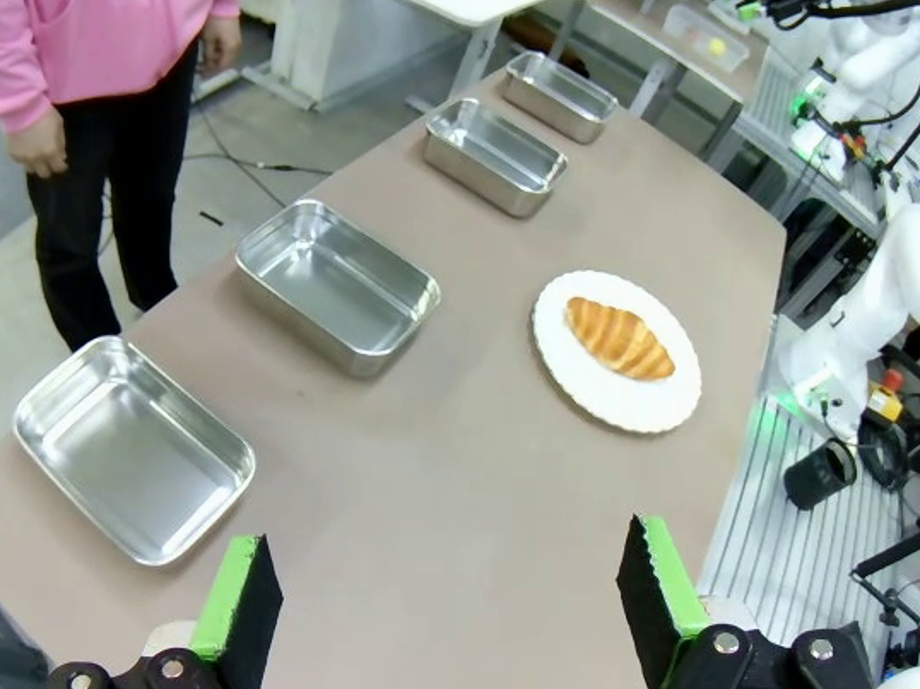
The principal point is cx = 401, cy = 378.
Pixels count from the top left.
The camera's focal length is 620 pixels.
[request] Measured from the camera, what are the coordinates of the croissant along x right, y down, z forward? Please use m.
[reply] (0.246, -0.049, 0.682)
